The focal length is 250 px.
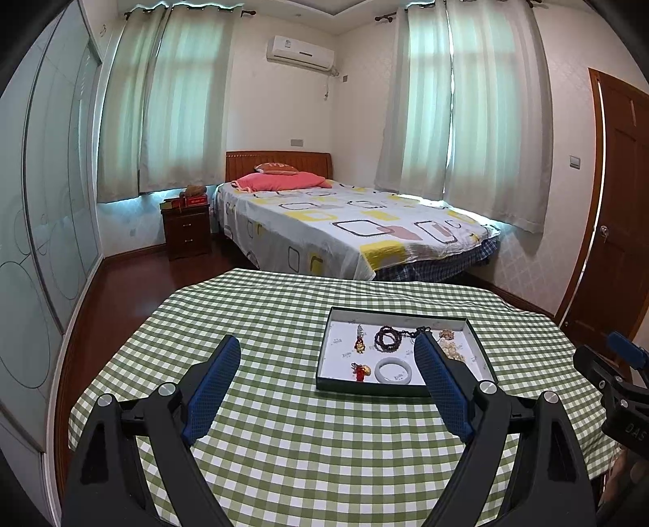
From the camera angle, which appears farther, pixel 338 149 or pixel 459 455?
pixel 338 149

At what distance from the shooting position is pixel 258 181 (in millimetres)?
2145

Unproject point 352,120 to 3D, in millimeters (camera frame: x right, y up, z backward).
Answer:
(294, 1781, -2549)

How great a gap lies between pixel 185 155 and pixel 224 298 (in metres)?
2.098

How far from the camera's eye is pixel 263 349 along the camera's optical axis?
0.460 meters

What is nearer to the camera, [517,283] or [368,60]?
[517,283]

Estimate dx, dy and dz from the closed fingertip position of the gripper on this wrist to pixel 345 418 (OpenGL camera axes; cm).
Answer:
(2.7, -18.9, -20.0)

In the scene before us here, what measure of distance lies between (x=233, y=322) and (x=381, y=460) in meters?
0.417

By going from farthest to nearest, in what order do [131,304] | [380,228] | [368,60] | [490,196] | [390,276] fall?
1. [368,60]
2. [490,196]
3. [131,304]
4. [380,228]
5. [390,276]

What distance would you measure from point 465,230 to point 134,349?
5.576ft

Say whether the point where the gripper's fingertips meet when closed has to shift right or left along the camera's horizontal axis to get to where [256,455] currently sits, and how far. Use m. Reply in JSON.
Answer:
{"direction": "left", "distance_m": 0.097}

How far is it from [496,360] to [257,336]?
52.7 centimetres

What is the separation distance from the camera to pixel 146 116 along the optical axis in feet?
4.841

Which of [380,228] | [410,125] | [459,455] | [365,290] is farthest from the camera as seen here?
[410,125]

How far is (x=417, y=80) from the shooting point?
165.0 cm

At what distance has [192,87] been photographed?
1661mm

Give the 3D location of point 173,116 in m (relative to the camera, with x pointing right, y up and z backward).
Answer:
(-1.466, 1.468, -1.686)

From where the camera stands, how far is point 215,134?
1995 mm

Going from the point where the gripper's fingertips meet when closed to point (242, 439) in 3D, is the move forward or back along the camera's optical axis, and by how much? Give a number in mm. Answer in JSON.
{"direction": "forward", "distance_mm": 148}

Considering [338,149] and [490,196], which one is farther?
[338,149]

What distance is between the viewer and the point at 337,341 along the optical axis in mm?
495

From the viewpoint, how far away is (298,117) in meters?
2.577

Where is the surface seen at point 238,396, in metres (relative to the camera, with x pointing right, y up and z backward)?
(-0.146, -0.204, -0.351)

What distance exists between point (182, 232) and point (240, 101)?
5.033 feet

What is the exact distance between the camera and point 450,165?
1777 millimetres

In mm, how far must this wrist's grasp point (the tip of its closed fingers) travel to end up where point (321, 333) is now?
401

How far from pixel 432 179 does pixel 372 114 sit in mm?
1095
